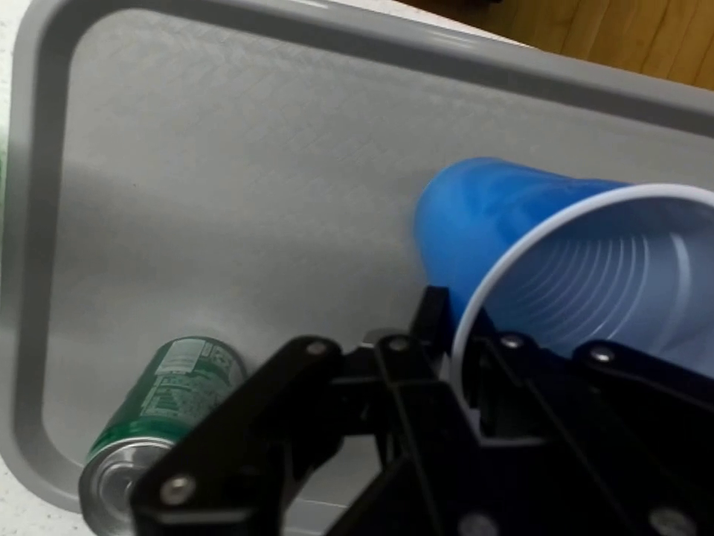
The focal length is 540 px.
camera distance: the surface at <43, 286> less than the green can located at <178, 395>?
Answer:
nope
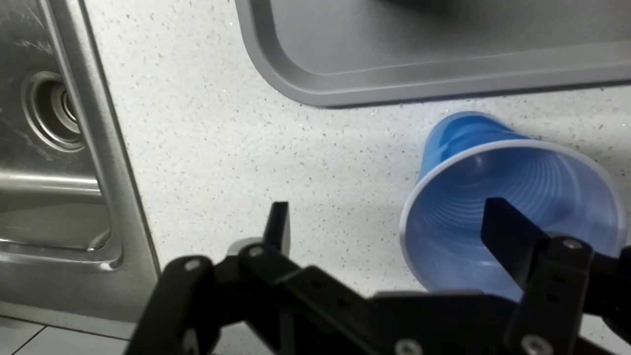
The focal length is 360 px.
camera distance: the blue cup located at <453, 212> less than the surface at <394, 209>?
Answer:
yep
